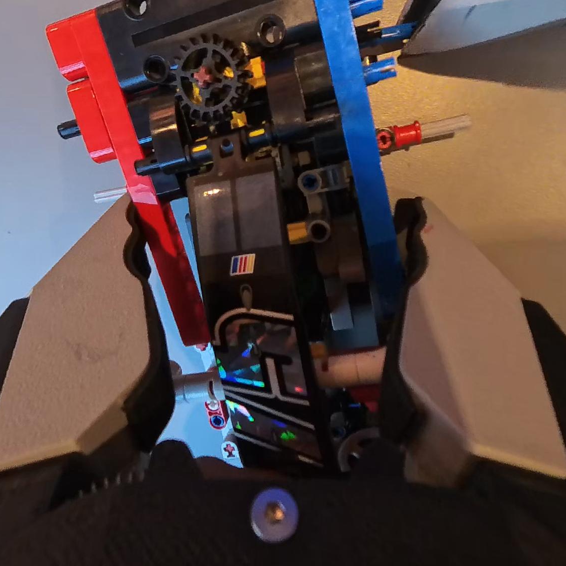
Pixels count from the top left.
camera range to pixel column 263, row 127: 96 millimetres
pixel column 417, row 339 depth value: 81 millimetres
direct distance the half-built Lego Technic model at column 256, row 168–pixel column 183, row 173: 28 millimetres
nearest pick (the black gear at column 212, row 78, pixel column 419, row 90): the black gear at column 212, row 78
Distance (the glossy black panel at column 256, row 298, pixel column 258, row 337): 9 millimetres
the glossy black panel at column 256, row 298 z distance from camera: 97 millimetres
